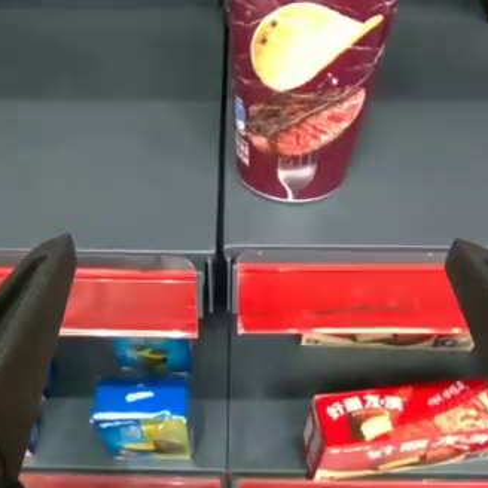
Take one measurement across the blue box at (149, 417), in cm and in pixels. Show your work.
Physical size ~ 9.4 cm
Edge pixels: (91, 417), (186, 417)
Size in the image = 186 - 91 = 95 px
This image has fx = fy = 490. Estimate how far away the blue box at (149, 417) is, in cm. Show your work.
Depth = focal length * physical size / size in the image = 490 * 9.4 / 95 = 48.5 cm
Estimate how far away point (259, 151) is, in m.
0.249
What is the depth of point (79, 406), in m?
0.606
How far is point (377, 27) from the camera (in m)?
0.199
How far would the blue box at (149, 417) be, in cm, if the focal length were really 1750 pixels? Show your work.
Depth = focal length * physical size / size in the image = 1750 * 9.4 / 95 = 173.2 cm
